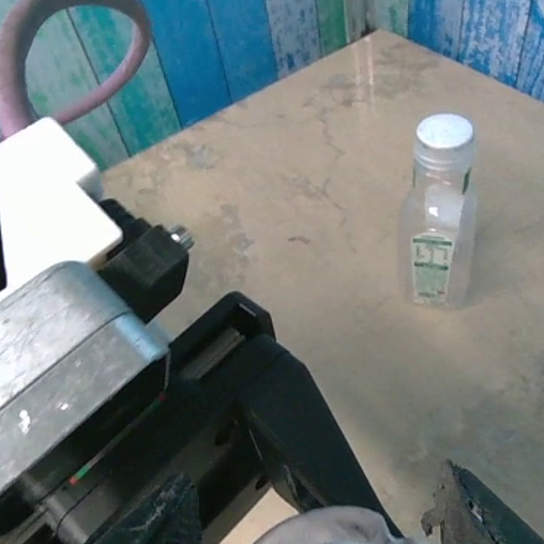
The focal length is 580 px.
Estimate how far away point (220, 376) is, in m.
0.152
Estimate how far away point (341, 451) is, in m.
0.143
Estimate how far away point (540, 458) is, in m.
0.400
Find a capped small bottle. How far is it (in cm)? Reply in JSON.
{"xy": [439, 212], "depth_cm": 41.4}
